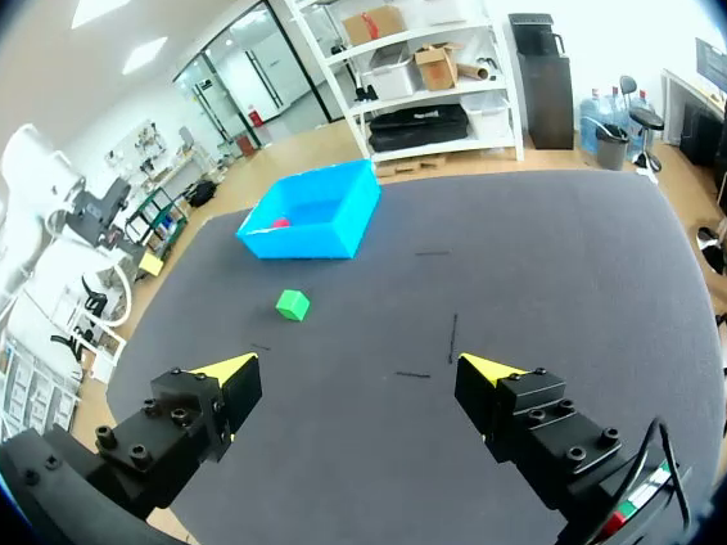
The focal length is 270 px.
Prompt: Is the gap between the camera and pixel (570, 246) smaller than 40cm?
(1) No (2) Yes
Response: (2) Yes

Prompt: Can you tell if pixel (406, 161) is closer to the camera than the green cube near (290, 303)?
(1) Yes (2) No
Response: (2) No

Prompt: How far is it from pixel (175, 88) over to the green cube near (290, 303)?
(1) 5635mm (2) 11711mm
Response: (1) 5635mm

